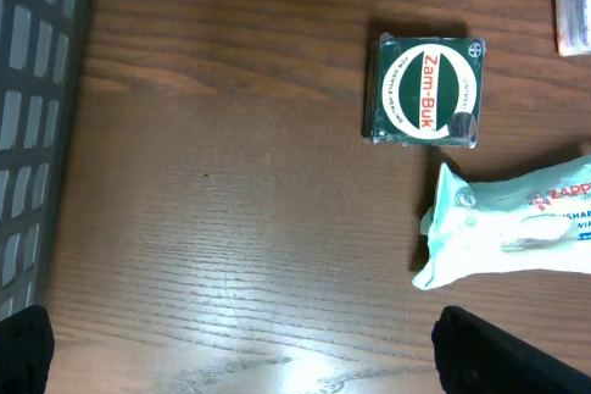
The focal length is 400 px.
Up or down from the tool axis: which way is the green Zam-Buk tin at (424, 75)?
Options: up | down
up
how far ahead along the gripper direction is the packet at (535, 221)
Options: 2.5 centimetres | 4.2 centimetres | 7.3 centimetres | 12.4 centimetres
12.4 centimetres
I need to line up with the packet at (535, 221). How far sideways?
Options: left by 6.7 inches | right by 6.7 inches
right by 6.7 inches
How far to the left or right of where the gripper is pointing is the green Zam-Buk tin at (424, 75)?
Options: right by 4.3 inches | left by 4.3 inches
right by 4.3 inches
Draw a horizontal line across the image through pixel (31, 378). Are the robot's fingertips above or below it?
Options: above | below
above
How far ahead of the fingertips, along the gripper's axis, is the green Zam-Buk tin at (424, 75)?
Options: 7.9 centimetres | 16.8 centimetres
16.8 centimetres
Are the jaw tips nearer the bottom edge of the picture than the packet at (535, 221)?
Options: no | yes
yes
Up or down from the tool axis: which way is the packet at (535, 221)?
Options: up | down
down
